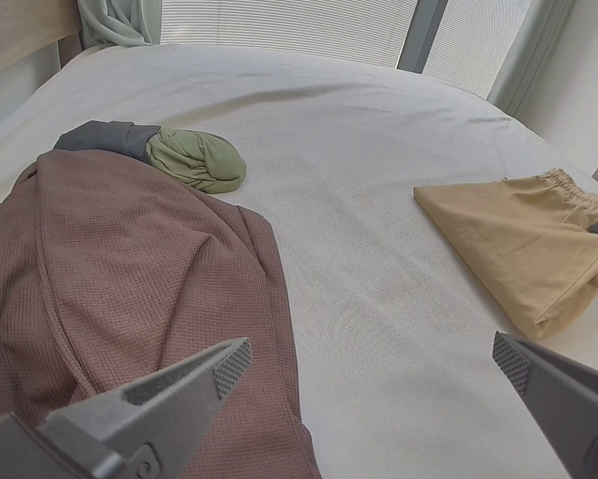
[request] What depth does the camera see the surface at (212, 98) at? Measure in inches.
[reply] Roughly 19.2 in from the viewpoint.
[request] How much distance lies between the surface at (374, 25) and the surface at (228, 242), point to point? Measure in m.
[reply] About 1.448 m apart.
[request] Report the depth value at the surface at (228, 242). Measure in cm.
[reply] The surface at (228, 242) sits about 23.6 cm away.
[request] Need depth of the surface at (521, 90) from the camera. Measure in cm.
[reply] I'd estimate 121.6 cm.
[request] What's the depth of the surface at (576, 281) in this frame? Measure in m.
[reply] Close to 0.188 m.
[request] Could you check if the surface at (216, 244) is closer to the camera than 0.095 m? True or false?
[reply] False
